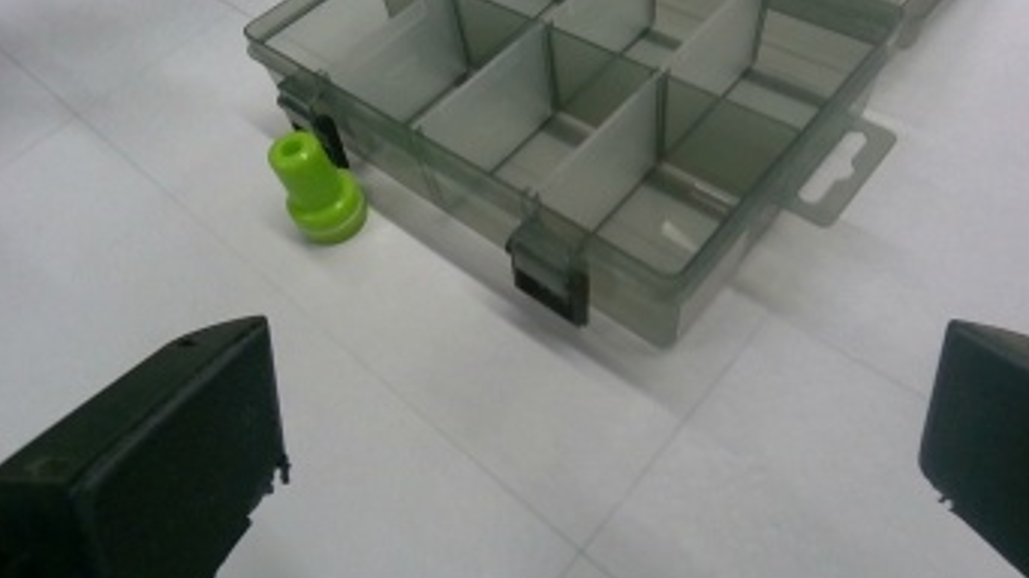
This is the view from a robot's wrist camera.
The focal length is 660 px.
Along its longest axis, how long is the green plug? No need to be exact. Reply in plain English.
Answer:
It's about 4 cm long.
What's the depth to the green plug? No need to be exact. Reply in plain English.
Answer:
I'd say 23 cm.
